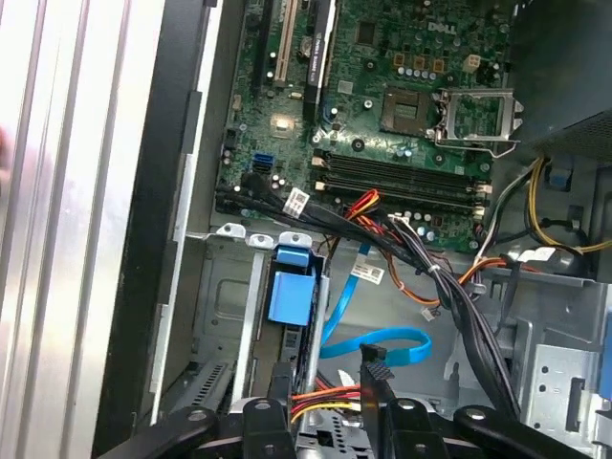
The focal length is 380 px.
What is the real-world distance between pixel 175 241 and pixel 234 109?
7.45 inches

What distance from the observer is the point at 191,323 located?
34.0 cm

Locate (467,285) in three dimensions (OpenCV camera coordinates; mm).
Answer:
(139, 44, 322)

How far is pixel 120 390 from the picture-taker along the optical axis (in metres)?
0.181

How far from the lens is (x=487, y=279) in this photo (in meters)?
0.323

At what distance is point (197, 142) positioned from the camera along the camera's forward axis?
7.53 inches

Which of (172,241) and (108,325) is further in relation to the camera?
(108,325)

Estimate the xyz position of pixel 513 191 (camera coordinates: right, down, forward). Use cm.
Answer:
(18.9, -3.8, 34.1)

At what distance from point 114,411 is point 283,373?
0.096 m

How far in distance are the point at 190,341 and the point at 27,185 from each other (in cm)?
21.4

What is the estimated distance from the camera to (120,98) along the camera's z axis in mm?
358

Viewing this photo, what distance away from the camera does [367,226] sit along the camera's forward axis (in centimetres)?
29.2

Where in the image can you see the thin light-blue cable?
[377, 338]

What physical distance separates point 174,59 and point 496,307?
0.286m

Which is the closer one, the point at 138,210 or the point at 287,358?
the point at 138,210

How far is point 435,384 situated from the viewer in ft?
1.177

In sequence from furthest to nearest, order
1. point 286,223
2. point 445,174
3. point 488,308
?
point 445,174, point 488,308, point 286,223

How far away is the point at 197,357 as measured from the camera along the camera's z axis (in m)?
0.349
